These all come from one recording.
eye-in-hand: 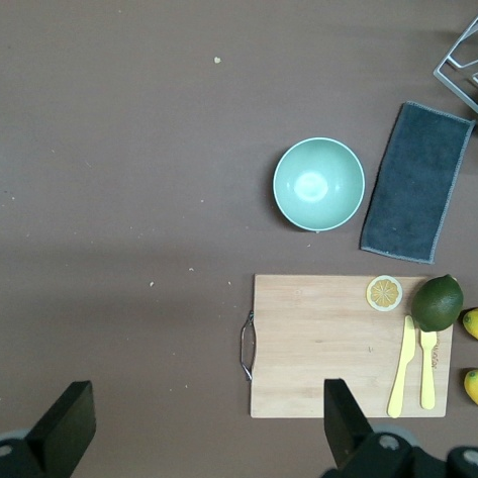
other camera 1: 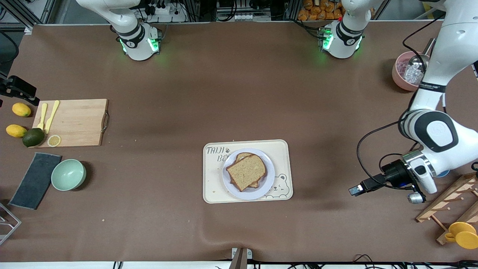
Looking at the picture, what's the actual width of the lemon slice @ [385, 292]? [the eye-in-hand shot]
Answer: 58 millimeters
